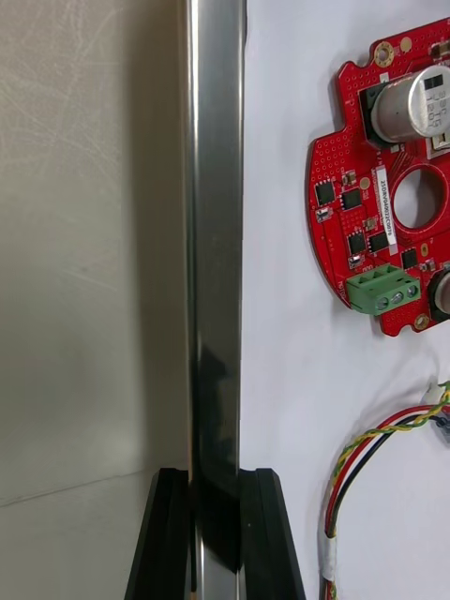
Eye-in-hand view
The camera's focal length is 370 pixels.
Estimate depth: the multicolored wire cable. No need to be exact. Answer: 6 inches
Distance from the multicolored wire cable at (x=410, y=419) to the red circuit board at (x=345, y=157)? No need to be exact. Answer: 4 inches
